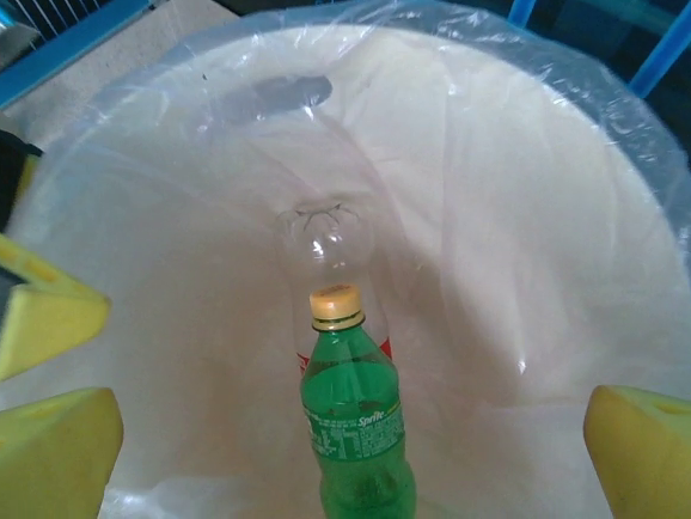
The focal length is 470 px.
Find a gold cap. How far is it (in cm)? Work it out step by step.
Location: (336, 304)
Endpoints: (312, 312), (360, 303)
Apparent size = √((360 − 312)² + (312 − 303)²) = 49 px
Real size ≈ 2.9 cm
Distance = focal length × real size ÷ apparent size = 470 × 2.9 ÷ 49 = 27.8 cm
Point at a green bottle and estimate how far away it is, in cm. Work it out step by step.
Location: (349, 384)
Endpoints: (306, 412), (398, 398)
Apparent size = √((398 − 306)² + (412 − 398)²) = 93 px
Real size ≈ 5.6 cm
Distance = focal length × real size ÷ apparent size = 470 × 5.6 ÷ 93 = 28.3 cm
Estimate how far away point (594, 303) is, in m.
0.22
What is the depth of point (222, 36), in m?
0.23
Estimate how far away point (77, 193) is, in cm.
20.2
